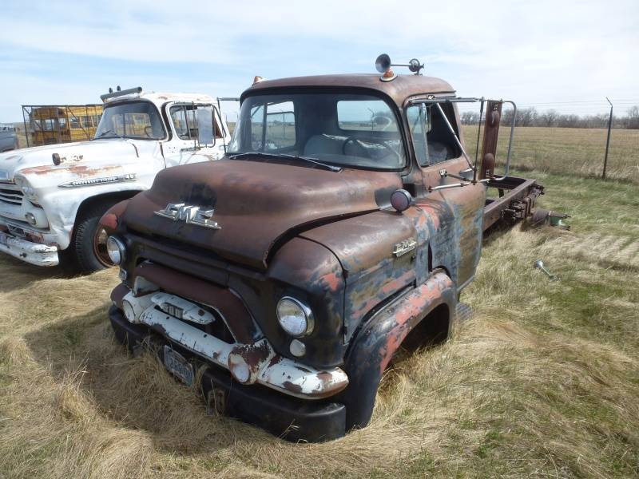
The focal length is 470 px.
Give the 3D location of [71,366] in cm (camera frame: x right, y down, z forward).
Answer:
(-184, 94, 347)

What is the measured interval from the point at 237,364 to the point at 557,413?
79.0 inches

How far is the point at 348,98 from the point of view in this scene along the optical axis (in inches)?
134

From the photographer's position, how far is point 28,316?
4.46 m

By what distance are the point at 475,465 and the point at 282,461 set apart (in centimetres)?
103

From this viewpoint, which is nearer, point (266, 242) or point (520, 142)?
point (266, 242)

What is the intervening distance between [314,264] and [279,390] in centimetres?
67

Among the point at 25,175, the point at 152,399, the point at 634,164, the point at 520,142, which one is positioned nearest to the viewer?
the point at 152,399

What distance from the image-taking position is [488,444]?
2633mm

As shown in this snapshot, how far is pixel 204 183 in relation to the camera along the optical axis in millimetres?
2887

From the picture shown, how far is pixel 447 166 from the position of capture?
12.2 ft

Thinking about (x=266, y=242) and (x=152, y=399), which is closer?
(x=266, y=242)

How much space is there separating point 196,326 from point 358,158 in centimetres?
155

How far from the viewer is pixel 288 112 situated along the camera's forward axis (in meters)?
3.71

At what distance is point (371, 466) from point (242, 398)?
2.50 ft

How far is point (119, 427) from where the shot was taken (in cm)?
278

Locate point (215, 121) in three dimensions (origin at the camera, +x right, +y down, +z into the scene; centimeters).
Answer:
(-152, -171, 679)

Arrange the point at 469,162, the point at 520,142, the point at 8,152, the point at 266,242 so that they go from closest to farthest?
the point at 266,242, the point at 469,162, the point at 8,152, the point at 520,142

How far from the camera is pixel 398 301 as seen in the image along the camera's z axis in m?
2.71

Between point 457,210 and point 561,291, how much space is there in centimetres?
219

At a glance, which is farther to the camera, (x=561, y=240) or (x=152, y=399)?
(x=561, y=240)

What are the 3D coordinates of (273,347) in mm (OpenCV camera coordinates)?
(-238, 561, 2418)

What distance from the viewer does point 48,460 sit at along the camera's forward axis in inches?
101
